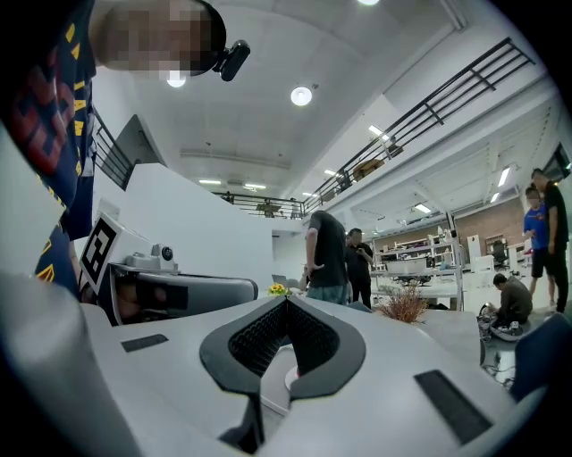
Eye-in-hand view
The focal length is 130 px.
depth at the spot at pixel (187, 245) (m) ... 2.46
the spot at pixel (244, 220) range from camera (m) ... 3.26
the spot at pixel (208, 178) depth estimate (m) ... 6.04
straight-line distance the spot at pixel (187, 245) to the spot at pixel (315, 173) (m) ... 5.08
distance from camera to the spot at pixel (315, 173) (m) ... 5.27
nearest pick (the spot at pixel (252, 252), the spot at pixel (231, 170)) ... spot at pixel (252, 252)
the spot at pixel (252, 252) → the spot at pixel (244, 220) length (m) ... 0.80
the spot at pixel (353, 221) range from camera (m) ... 3.03
